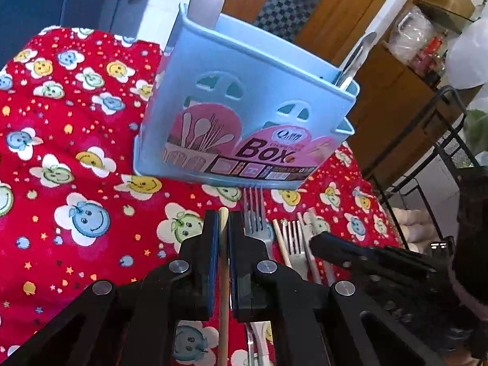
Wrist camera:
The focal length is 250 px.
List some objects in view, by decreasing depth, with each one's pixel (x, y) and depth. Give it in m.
white plastic bag: [411, 30]; 0.850 m
red bottle: [421, 62]; 0.779 m
silver fork: [257, 225]; 0.214 m

